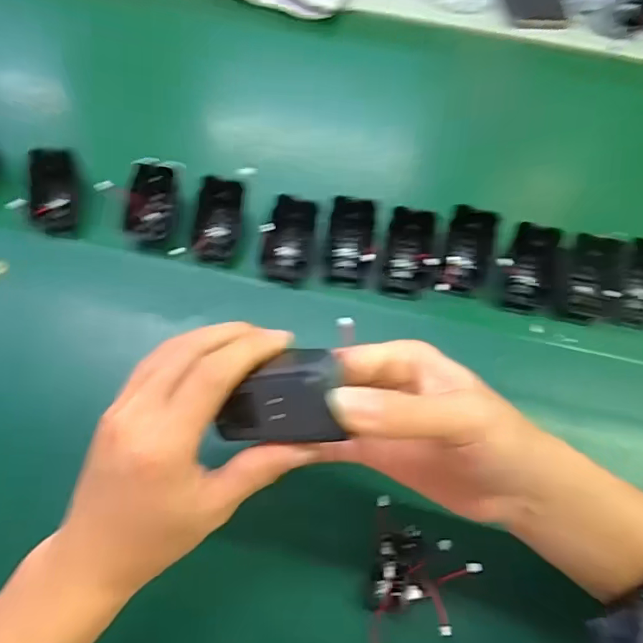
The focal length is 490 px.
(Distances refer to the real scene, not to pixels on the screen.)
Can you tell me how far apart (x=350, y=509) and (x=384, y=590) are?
6.8 cm

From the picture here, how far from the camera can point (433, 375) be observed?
247mm

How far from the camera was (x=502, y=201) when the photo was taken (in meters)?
1.290

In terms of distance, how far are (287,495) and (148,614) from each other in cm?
12.1

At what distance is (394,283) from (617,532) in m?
0.247

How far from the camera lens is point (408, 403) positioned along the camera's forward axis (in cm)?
21.4

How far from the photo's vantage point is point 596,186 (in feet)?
3.571

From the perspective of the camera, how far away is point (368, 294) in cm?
45.2

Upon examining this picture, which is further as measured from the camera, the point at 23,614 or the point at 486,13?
the point at 486,13

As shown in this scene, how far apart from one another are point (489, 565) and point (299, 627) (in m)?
0.141

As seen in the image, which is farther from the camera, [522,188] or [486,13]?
[522,188]

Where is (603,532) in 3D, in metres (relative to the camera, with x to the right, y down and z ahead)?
(0.140, 0.105, 0.251)

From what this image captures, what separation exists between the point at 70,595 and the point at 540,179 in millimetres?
1247

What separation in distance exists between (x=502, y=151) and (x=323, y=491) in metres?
1.113

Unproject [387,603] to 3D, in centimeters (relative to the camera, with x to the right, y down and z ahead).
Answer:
(4.2, 17.8, 31.8)

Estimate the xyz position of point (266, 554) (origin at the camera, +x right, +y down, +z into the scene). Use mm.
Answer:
(-42, 175, 376)

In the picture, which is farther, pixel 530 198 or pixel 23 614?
pixel 530 198

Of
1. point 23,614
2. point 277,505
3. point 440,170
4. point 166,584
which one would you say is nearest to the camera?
point 23,614

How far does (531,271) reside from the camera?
0.431 metres

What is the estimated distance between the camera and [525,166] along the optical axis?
1197 millimetres

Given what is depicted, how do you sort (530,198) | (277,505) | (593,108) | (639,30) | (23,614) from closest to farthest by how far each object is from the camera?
1. (23,614)
2. (277,505)
3. (639,30)
4. (593,108)
5. (530,198)

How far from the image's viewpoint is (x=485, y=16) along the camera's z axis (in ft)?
1.961

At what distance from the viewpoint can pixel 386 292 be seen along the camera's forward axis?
449 mm
